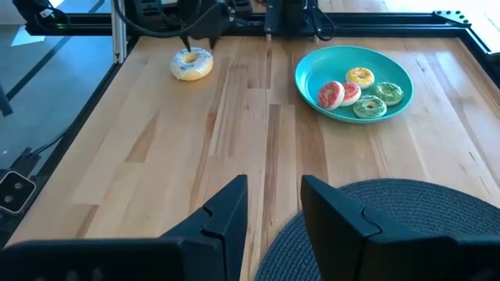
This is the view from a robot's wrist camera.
Quick one: is the pale green iced donut at (387,90) under 8 cm wide? Yes or no? Yes
how long is the white iced donut at (191,65) actually, not in the image About 8.2 cm
How far do you reckon the pale green iced donut at (387,90) is from the white iced donut at (191,65)? About 35.4 cm
